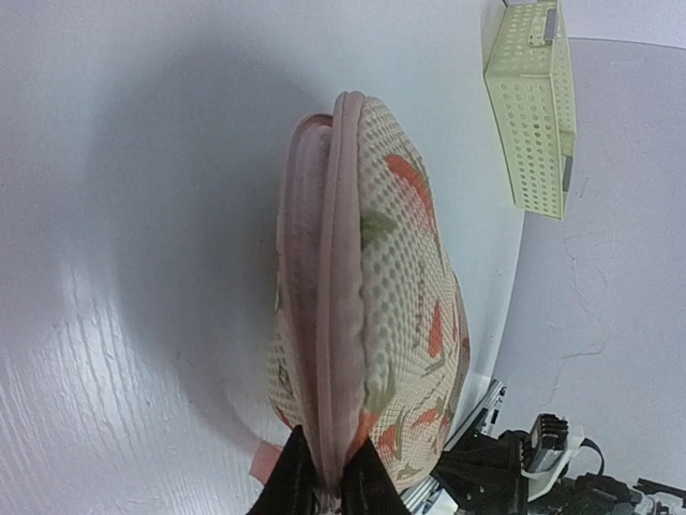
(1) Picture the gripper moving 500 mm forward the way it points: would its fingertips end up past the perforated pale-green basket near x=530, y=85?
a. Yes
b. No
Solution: a
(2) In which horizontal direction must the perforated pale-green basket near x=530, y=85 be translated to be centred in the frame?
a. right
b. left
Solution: b
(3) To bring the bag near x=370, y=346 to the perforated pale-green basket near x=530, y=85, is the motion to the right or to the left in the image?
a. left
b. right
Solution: b
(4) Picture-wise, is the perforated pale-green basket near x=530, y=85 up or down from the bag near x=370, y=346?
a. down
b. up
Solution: b
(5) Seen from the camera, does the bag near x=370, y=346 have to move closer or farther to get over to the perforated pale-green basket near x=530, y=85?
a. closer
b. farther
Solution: b
